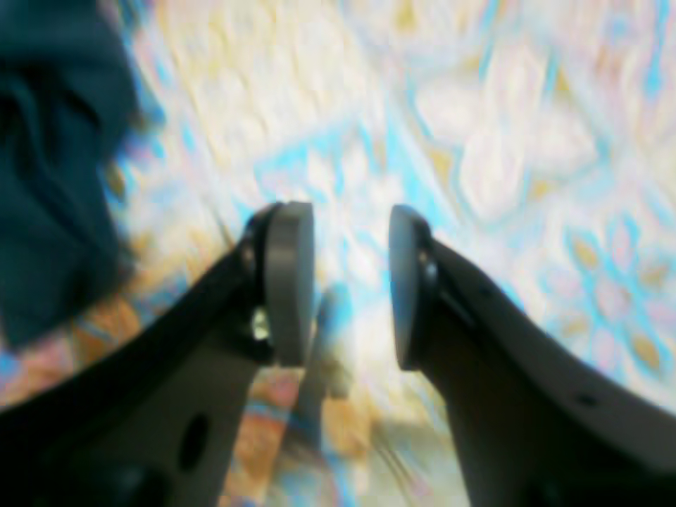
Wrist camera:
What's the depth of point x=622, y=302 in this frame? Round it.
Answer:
16 cm.
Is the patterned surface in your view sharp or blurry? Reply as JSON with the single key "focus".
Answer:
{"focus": "blurry"}
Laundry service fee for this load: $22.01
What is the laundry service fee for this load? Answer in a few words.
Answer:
The fee is $22.01
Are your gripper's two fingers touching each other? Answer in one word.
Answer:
No
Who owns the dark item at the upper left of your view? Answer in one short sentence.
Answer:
I can't tell from the photo who owns it.
